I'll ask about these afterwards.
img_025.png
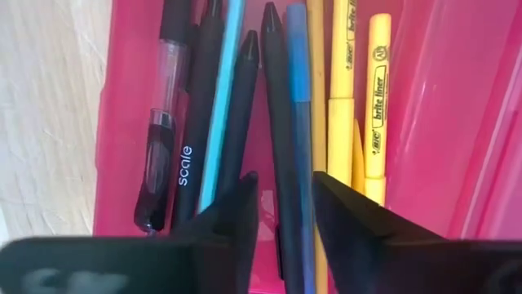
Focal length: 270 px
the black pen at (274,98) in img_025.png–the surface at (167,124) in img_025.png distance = 4.8cm
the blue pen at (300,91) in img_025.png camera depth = 11.5cm
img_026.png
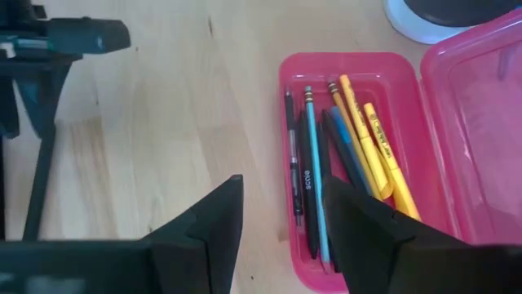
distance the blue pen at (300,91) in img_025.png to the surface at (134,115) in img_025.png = 7.7cm
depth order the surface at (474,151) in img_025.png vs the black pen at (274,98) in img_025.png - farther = the surface at (474,151) in img_025.png
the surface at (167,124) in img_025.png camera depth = 11.3cm
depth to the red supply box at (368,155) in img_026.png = 27.0cm
